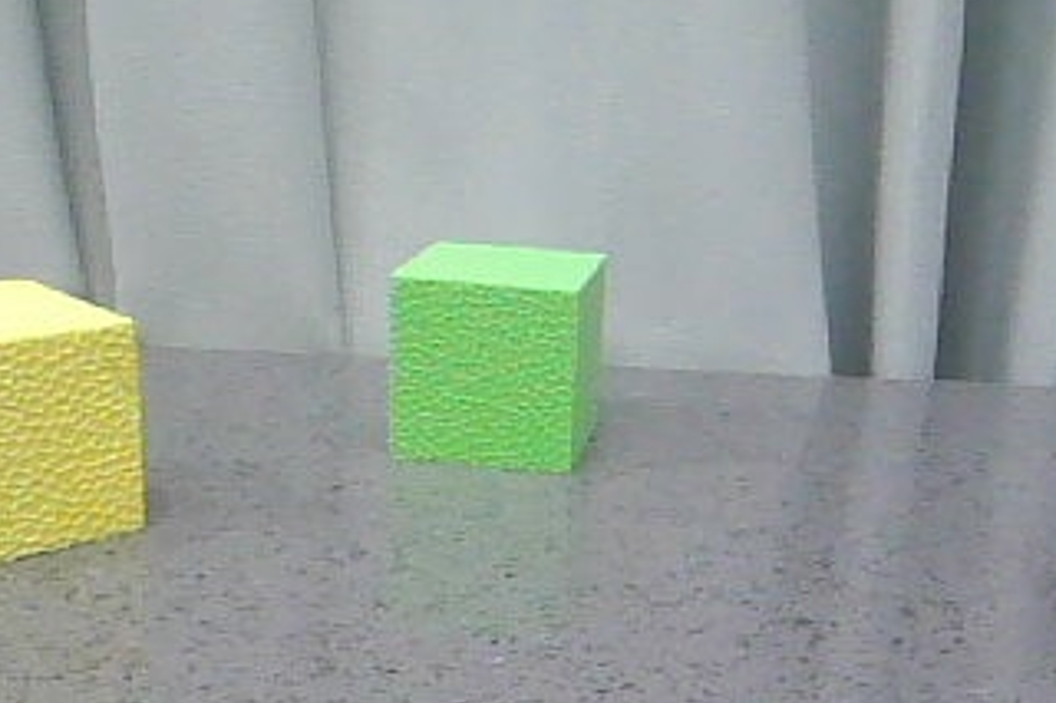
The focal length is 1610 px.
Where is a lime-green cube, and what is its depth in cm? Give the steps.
Position in the image: (493, 387)
Edge pixels: (492, 462), (501, 244)
Size in the image = sqrt((501 - 492)^2 + (462 - 244)^2) = 218 px
Physical size: about 7.5 cm
Depth = focal length * physical size / size in the image = 1610 * 7.5 / 218 = 55.4 cm
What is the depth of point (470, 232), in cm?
63.7
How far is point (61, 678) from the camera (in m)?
0.365
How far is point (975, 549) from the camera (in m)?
0.470
